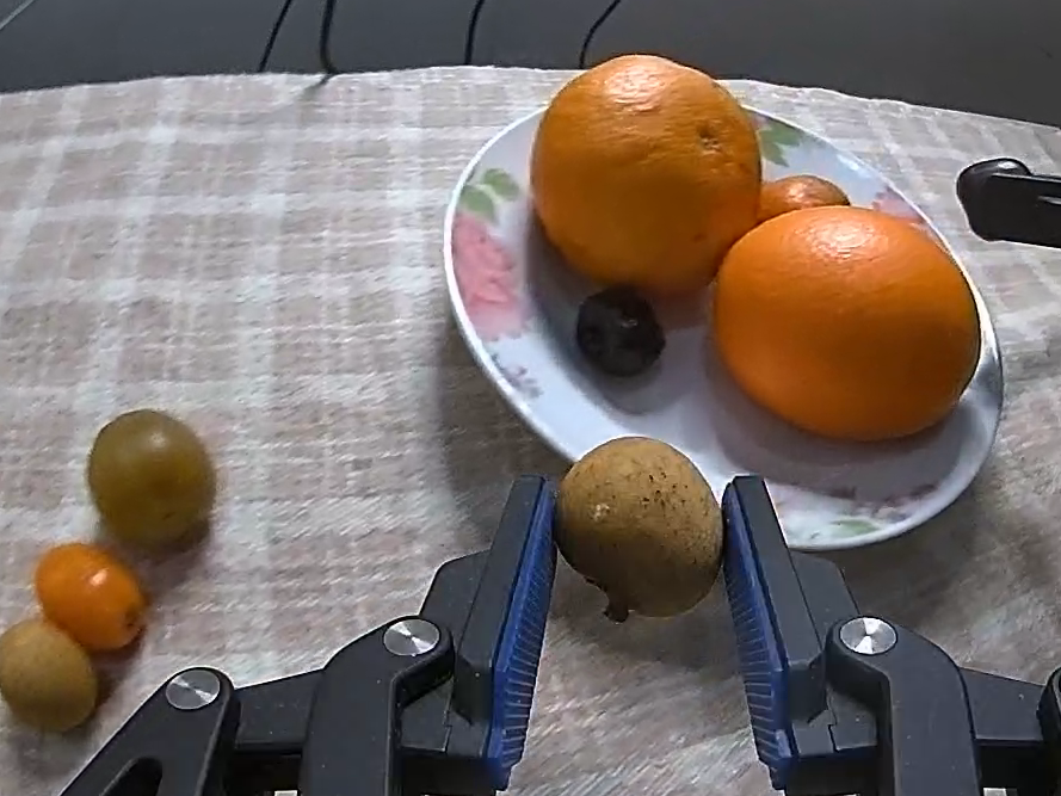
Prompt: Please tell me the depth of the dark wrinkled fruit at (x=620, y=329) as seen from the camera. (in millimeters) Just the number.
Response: 199

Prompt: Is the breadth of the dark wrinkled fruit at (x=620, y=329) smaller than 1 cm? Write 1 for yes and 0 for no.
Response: 0

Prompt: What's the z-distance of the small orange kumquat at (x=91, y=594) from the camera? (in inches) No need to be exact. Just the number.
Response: 5

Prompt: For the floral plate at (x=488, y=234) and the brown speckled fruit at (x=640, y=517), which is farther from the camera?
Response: floral plate

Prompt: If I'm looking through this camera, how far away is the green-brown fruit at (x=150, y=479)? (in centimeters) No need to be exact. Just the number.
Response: 13

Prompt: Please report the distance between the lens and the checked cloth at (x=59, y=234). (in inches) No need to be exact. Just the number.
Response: 7

